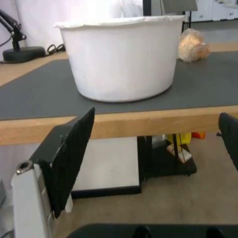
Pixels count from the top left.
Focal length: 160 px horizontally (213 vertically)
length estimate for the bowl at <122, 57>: 19 centimeters
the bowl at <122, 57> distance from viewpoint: 24 centimeters
